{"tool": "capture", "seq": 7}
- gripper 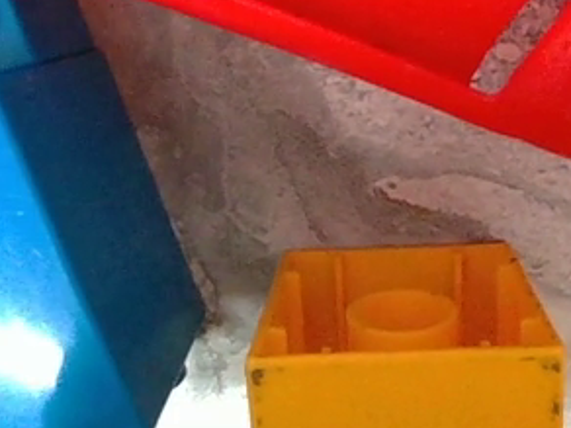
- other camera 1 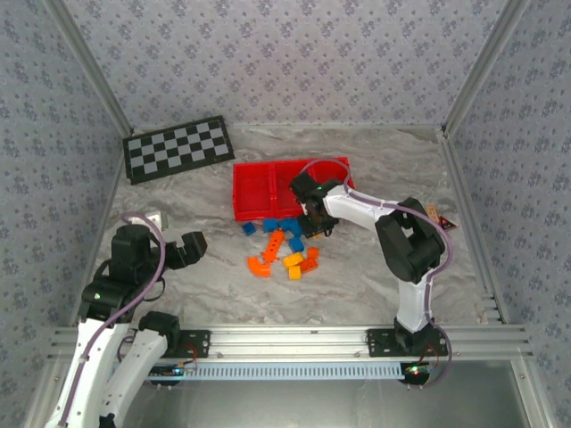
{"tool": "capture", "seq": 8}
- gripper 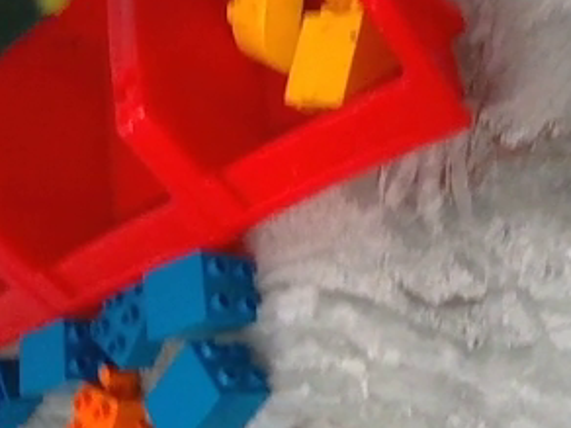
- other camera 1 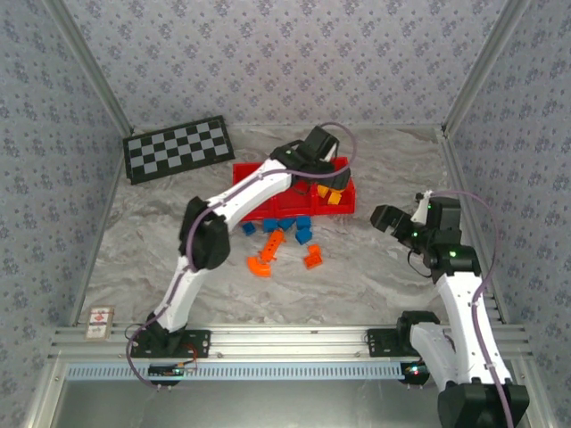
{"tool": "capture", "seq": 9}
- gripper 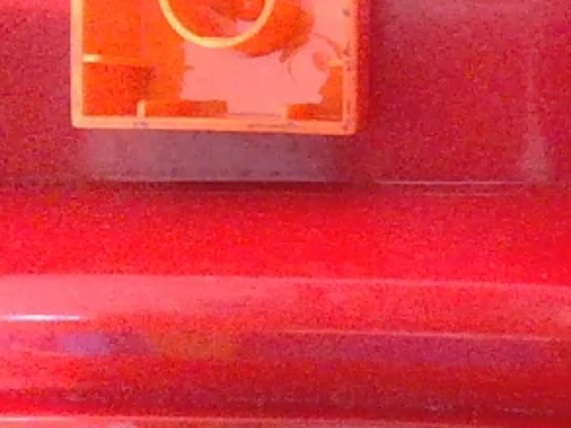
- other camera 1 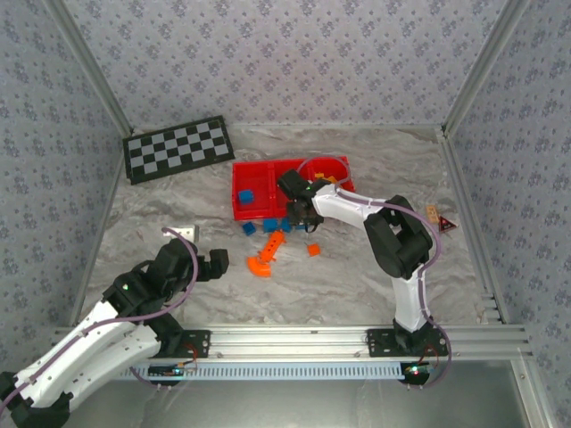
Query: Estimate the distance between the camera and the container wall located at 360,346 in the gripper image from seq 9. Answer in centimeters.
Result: The camera is separated from the container wall located at 360,346 in the gripper image from seq 9 by 6.8cm.
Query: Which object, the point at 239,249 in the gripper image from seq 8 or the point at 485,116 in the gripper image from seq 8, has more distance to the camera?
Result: Between the point at 239,249 in the gripper image from seq 8 and the point at 485,116 in the gripper image from seq 8, the greater distance from the camera belongs to the point at 239,249 in the gripper image from seq 8.
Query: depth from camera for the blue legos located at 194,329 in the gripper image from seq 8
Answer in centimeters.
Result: The blue legos located at 194,329 in the gripper image from seq 8 is at a depth of 34.7cm.
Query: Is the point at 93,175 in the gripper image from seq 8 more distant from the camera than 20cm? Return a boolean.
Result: true
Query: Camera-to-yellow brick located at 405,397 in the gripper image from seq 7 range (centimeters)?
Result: Seen from the camera, the yellow brick located at 405,397 in the gripper image from seq 7 lies at a depth of 7.5cm.
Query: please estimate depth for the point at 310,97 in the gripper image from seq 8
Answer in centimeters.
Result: The z-distance from the camera to the point at 310,97 in the gripper image from seq 8 is 31.3cm.
